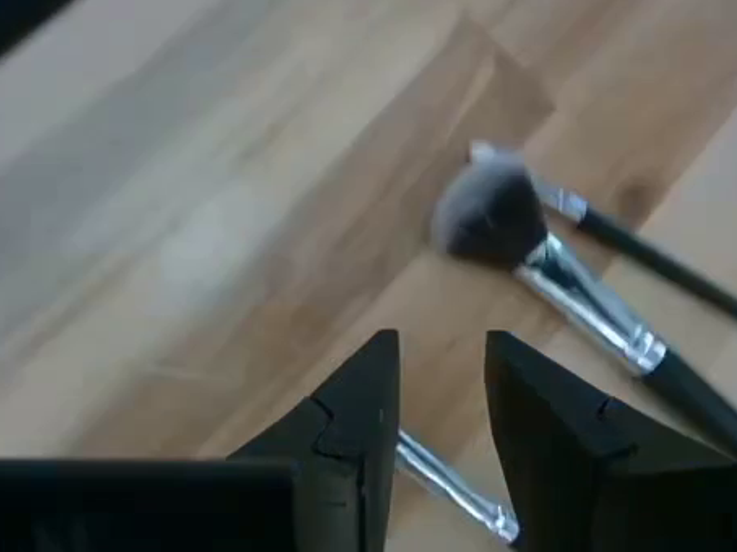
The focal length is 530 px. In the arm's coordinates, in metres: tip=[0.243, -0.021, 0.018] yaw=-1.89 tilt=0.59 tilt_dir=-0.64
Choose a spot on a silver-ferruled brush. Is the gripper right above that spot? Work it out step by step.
Silver-ferruled brush: at (442, 479)
Spot straight below the gripper: (409, 361)
Offset right in the picture ≈ 0.009 m
Offset up in the picture ≈ -0.031 m
Picture right, in the arm's axes = (cos(yaw), sin(yaw)) = (cos(-1.89), sin(-1.89)) = (-0.314, -0.949)
Picture up, in the arm's axes = (-sin(yaw), cos(yaw)) = (0.949, -0.314)
Move = offset right * picture right + offset up * picture up = 0.009 * (-0.314, -0.949) + (-0.031) * (0.949, -0.314) = (-0.032, 0.001) m
Goal = tip + move = (0.243, -0.021) + (-0.032, 0.001) = (0.211, -0.020) m
Length of the move = sqrt((-0.032)^2 + 0.001^2) = 0.032 m
Lined up (within 0.02 m)? 0.032 >= 0.02, so no
